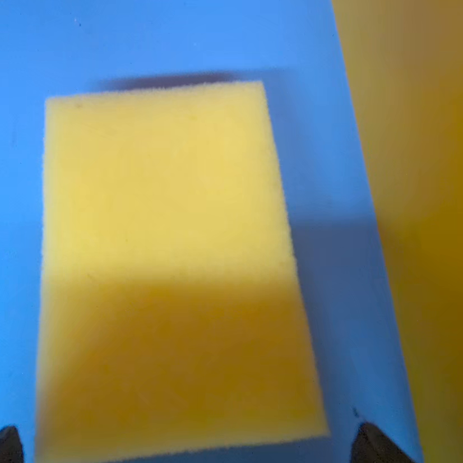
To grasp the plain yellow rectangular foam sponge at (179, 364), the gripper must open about 6.8 centimeters.
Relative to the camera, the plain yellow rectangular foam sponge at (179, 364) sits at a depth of 9.5 centimeters.
